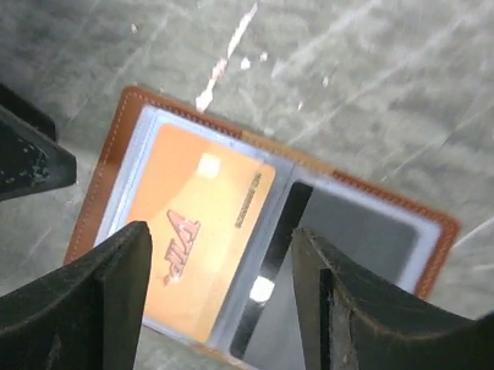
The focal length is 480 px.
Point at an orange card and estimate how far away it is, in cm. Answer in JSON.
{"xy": [201, 193], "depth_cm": 22.0}
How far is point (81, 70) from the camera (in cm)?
22.5
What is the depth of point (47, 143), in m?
0.185
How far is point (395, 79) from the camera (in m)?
0.201
